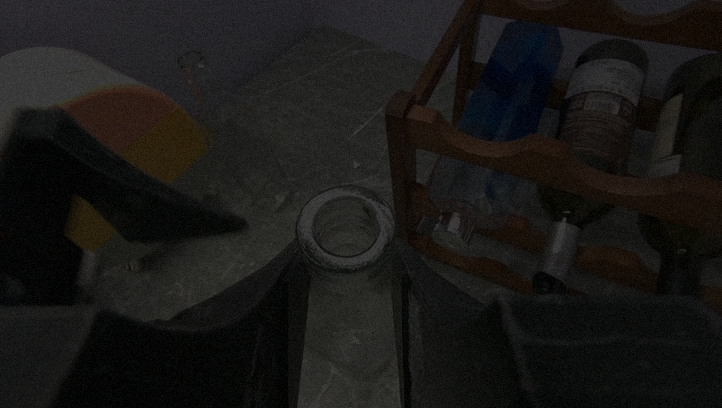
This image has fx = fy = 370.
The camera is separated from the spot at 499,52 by 432 mm.
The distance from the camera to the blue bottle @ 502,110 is 371 mm.
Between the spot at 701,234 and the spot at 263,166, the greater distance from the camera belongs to the spot at 263,166.
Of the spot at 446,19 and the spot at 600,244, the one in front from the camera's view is the spot at 600,244.
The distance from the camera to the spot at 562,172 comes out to 265 mm.
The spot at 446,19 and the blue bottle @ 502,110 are 334 mm apart.
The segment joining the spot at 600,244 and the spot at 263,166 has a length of 406 mm.
